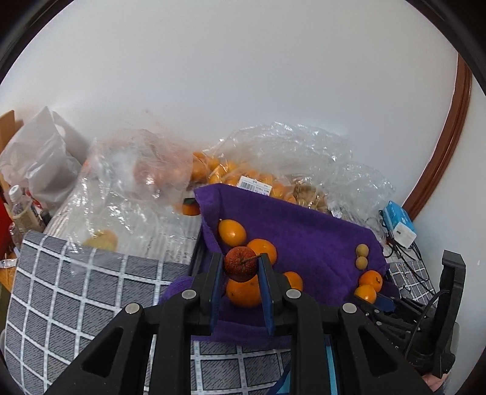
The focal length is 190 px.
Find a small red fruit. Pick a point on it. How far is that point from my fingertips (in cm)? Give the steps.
Where the fingertips would meet: pixel (239, 259), depth: about 13.1 cm
Small red fruit: pixel (240, 263), depth: about 10.9 cm
Ahead = object depth - fingertip depth = 10.9 - 13.1 = -2.2 cm
Right of the fingertips: about 0.1 cm
Down from the fingertips: about -0.3 cm
Distance = sqrt(ahead^2 + right^2 + down^2) = sqrt((-2.2)^2 + 0.1^2 + (-0.3)^2) = 2.2 cm
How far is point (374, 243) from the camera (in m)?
0.296
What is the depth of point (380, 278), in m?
0.216
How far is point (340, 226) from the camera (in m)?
0.309
